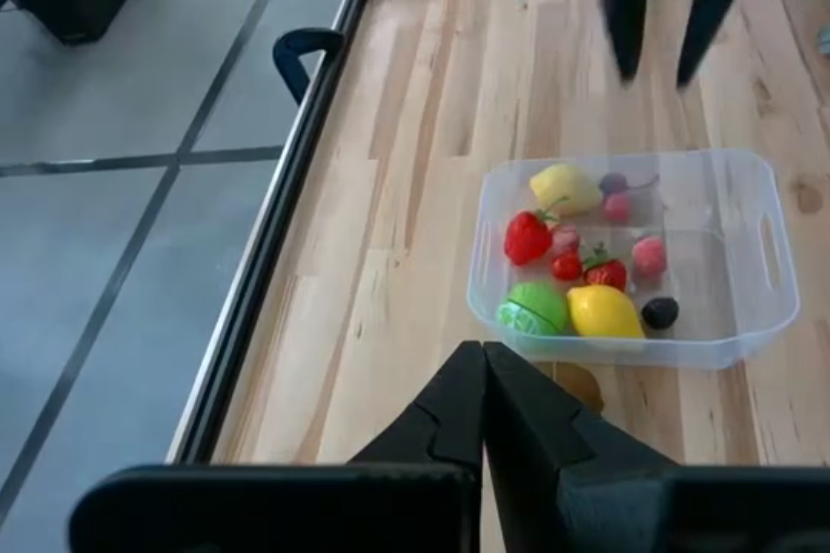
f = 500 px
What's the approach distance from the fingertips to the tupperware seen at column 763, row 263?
About 262 mm
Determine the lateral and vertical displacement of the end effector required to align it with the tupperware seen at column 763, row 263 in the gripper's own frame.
Right by 231 mm, down by 60 mm
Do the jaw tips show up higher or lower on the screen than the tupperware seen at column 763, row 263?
Lower
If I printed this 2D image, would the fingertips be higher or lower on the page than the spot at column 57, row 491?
Higher
